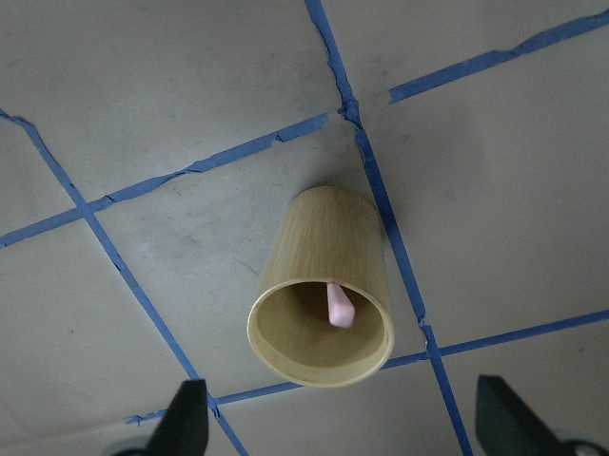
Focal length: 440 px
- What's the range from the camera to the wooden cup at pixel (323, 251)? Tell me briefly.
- Approximately 25.5 cm.
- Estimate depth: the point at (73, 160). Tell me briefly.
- Roughly 35.4 cm from the viewpoint.
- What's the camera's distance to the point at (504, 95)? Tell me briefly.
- 30.2 cm, roughly.
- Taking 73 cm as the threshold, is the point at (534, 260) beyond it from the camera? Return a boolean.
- false
